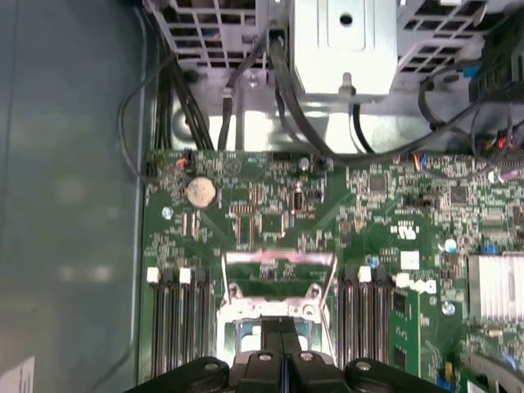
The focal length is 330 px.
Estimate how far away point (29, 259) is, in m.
0.115
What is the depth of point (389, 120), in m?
0.244
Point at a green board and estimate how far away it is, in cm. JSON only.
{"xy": [277, 221], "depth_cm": 22.5}
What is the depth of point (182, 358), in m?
0.216
